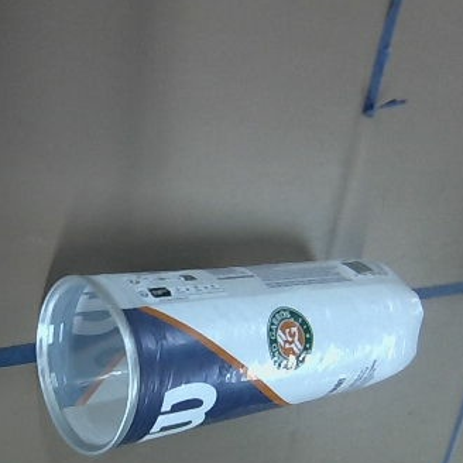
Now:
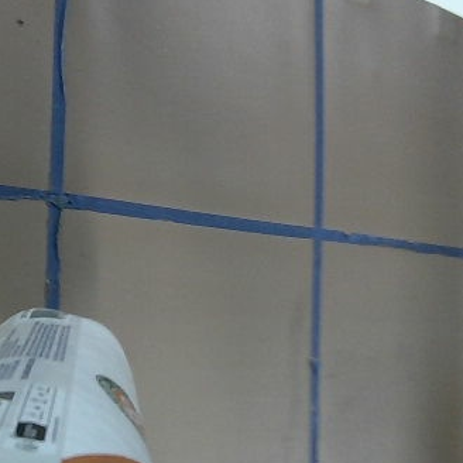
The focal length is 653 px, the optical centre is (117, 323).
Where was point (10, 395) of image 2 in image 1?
moved
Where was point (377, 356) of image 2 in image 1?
out of view
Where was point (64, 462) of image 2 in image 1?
moved
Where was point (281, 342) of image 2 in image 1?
out of view
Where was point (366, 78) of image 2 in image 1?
out of view
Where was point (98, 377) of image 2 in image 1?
moved
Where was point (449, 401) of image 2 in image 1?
out of view
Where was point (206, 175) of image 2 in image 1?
out of view
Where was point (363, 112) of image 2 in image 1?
out of view
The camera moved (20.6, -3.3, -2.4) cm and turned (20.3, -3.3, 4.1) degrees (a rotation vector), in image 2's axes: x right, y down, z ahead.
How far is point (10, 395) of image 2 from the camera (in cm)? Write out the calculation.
Same point in image 1: it moved, so can't triangulate
Depth by eye ≈ 16.4 cm
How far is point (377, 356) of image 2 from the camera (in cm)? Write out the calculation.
Same point in image 1: out of view, so can't triangulate
Depth by eye ≈ 58.3 cm
